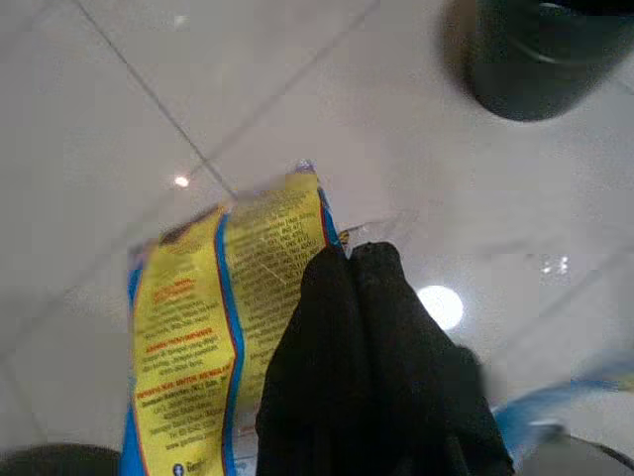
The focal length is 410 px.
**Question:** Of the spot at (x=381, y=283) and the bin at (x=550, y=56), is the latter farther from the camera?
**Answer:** Yes

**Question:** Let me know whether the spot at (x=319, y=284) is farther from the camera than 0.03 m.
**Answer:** Yes

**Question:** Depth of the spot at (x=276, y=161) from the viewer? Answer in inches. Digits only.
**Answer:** 27.1

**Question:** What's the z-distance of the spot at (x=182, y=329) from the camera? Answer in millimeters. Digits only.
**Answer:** 117

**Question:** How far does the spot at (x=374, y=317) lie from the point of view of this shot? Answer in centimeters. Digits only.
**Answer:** 7.1

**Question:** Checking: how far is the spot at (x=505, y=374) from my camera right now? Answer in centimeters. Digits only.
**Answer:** 58.3

